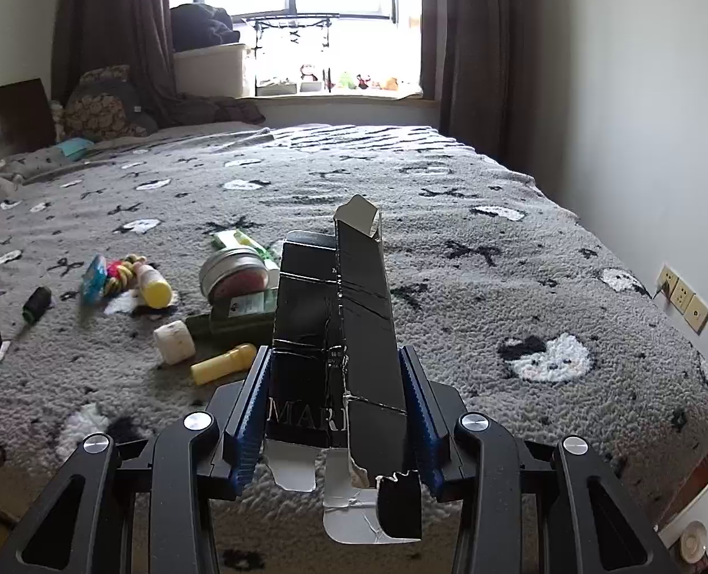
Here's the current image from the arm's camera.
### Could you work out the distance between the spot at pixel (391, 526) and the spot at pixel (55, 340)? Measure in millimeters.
It comes to 382 millimeters.

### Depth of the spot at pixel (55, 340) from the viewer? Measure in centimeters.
27.1 centimeters.

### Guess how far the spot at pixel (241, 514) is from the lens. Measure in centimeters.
That's 17.7 centimeters.

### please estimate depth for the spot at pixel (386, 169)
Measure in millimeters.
I'd say 733 millimeters.

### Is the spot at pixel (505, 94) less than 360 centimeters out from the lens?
Yep

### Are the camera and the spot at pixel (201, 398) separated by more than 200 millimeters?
Yep

